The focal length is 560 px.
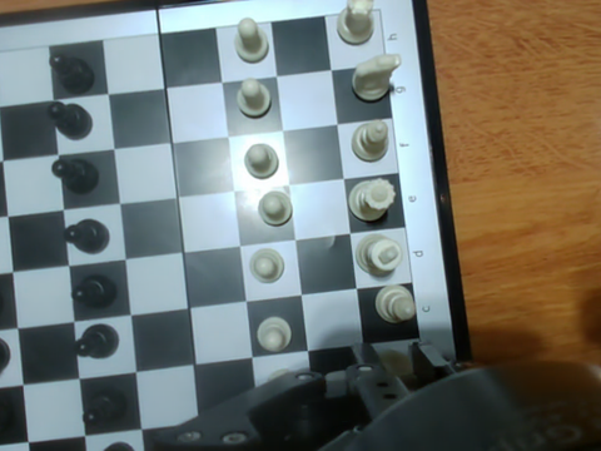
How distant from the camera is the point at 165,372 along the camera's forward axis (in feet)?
0.740

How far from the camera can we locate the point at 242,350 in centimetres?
22.7

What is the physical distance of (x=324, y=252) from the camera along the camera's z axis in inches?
9.03

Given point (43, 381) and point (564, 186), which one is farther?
point (564, 186)

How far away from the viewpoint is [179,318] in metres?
0.227

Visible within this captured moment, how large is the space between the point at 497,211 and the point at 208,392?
0.471 feet

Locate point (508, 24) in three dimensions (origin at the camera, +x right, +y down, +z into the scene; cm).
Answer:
(9.2, -8.8, 25.1)

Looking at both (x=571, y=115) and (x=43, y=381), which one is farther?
(x=571, y=115)

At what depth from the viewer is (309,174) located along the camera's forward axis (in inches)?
9.09

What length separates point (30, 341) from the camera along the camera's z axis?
22.6 cm

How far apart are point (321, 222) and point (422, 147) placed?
0.052m

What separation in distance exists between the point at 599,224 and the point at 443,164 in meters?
0.075

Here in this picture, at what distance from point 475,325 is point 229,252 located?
0.358ft

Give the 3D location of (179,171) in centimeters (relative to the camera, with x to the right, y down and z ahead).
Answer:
(-4.9, -2.2, 23.0)

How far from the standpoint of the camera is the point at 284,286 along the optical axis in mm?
228

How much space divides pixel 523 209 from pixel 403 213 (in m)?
0.057

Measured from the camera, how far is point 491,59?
25.0 centimetres

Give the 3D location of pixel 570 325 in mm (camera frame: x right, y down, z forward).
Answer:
(115, 43, 244)

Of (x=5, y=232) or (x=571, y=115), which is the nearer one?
(x=5, y=232)

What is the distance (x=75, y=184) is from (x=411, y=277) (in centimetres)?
13.9

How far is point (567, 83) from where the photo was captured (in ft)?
0.819
